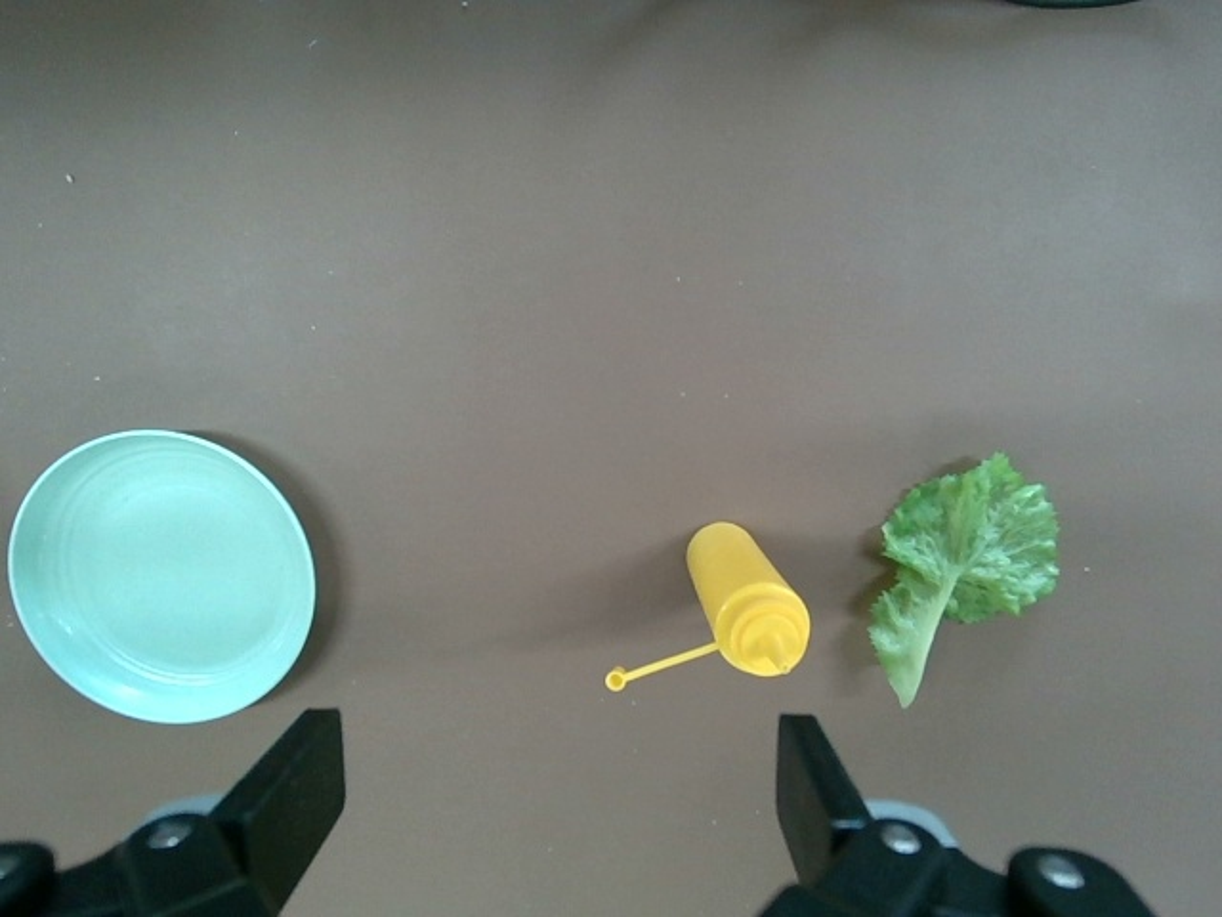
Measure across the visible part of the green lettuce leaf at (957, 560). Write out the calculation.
Actual span ≈ 15.3 cm
Endpoints: (867, 632), (1045, 490)
Span in the image = √((1045 − 867)² + (632 − 490)²) = 228 px
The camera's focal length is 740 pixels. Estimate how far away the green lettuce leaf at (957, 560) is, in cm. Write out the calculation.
Depth = focal length × actual span / span in the image = 740 × 15.3 / 228 = 49.7 cm
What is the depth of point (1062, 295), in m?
0.48
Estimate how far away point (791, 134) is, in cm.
46.8
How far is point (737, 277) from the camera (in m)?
0.48
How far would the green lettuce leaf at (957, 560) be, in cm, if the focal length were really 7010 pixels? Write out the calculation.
Depth = focal length × actual span / span in the image = 7010 × 15.3 / 228 = 470.4 cm
